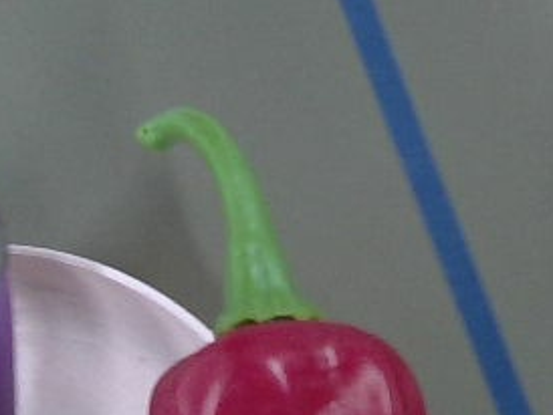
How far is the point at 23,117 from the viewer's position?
31.5cm

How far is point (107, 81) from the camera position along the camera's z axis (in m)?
0.31

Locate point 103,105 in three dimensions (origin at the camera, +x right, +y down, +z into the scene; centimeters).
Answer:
(-5.7, -3.3, 31.2)

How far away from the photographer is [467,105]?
0.969ft

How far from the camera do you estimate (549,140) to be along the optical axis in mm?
291

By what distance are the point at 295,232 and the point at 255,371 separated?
0.16 meters

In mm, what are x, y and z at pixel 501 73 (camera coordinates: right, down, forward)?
(70, -41, 295)

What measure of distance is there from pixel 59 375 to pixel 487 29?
0.574 ft

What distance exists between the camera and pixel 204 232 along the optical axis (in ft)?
0.99

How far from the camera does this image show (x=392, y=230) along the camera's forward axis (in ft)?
0.97

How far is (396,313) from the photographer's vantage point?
292 millimetres

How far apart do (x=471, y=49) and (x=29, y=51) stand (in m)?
0.14

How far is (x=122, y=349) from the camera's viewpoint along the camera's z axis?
0.975ft

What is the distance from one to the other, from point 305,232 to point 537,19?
0.318 feet

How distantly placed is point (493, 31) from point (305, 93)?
61 millimetres

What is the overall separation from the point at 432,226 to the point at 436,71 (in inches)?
1.91

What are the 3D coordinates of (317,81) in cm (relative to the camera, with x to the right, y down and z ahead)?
(1.3, -4.0, 30.3)

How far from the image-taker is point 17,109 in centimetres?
31.6
